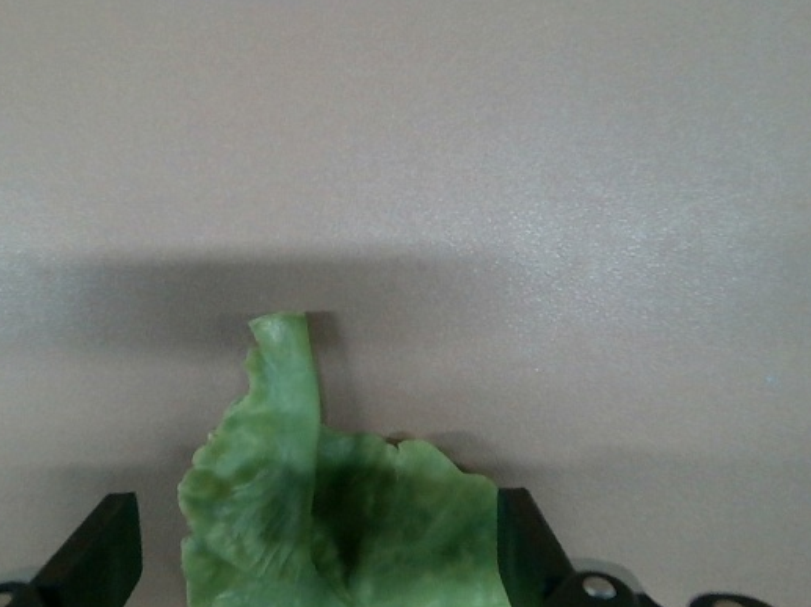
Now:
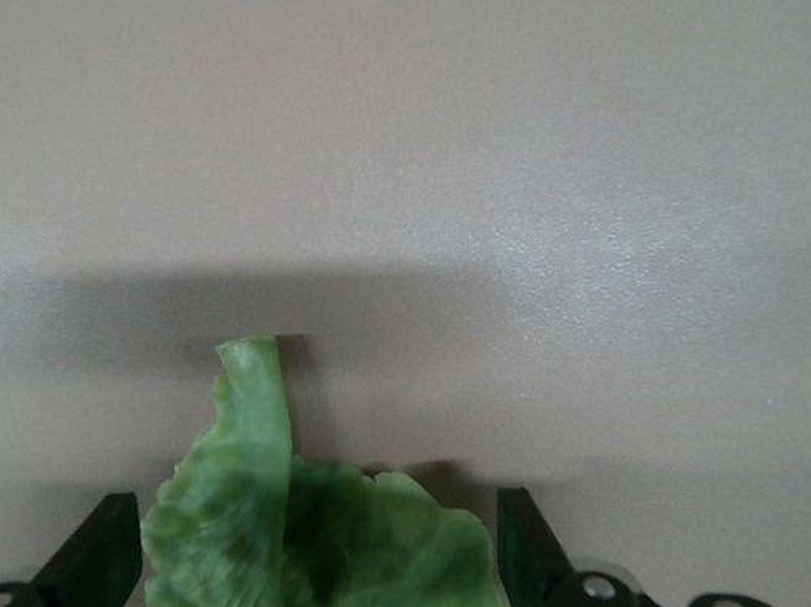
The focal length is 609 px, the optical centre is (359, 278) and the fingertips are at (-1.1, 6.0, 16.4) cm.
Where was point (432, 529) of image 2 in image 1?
[451, 493]
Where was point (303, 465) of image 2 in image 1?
[330, 434]
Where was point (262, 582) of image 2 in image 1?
[293, 541]
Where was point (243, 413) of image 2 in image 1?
[275, 383]
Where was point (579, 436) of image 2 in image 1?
[590, 409]
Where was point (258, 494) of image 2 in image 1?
[288, 460]
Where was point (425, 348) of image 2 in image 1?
[445, 325]
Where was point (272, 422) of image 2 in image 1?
[302, 392]
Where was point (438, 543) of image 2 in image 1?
[456, 507]
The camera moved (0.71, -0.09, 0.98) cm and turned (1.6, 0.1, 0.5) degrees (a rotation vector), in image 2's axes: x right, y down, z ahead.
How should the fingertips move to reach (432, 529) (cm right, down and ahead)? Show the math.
Same point in image 1: (451, 493)
Lens distortion: small
Without the rotation = (451, 493) rotated by (-1.6, -0.1, -0.5) degrees = (453, 511)
Disparity in x = 453 - 432 = 21 px
Pixels from centre = 453 - 359 = 94 px
Depth = (focal length * move right - pixels from centre * move ahead) / disparity = (609 * 0.71 - 94 * 0.98) / 21 = (432.39 - 92.12) / 21 = 340.27 / 21 = 16.2 cm
Right of the camera = (x - centre x) * depth / focal length = (432 - 359) * 16.2 / 609 = 1.9 cm
Down from the camera = (y - centre y) * depth / focal length = (529 - 278) * 16.2 / 609 = 6.7 cm
From the fingertips = (right, down, depth) - fingertips = (1.9, 6.7, 16.2) - (-1.1, 6.0, 16.4) = (3.0, 0.7, -0.2) cm
Between the fingers? maybe
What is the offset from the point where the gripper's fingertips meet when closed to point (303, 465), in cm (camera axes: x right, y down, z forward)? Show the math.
Same point in image 1: (330, 434)
Lens distortion: small
Without the rotation = (330, 434) rotated by (-1.6, -0.1, -0.5) degrees = (330, 453)
Disparity in x = 330 - 303 = 27 px
Pixels from centre = 330 - 359 = -29 px
Depth = (focal length * move right - pixels from centre * move ahead) / disparity = (609 * 0.71 - (-29) * 0.98) / 27 = (432.39 - (-28.42)) / 27 = 460.81 / 27 = 17.1 cm
Right of the camera = (x - centre x) * depth / focal length = (303 - 359) * 17.1 / 609 = -1.6 cm
Down from the camera = (y - centre y) * depth / focal length = (465 - 278) * 17.1 / 609 = 5.3 cm
From the fingertips = (right, down, depth) - fingertips = (-1.6, 5.3, 17.1) - (-1.1, 6.0, 16.4) = (-0.5, -0.7, 0.7) cm
Between the fingers? maybe
